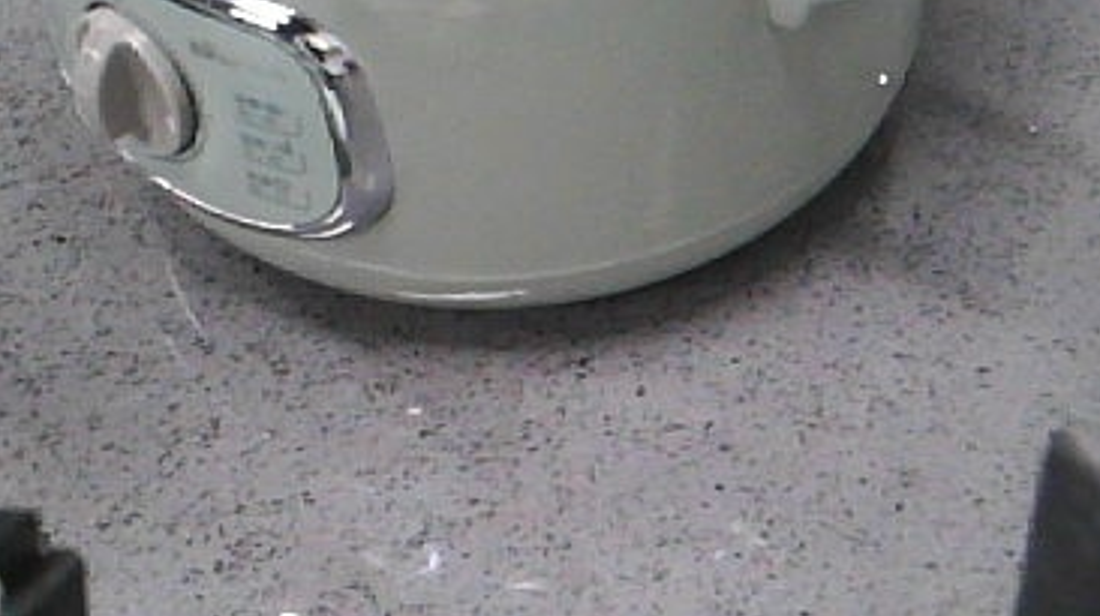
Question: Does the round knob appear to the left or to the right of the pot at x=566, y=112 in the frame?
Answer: Left

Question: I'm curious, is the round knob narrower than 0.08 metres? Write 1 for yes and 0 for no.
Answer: 1

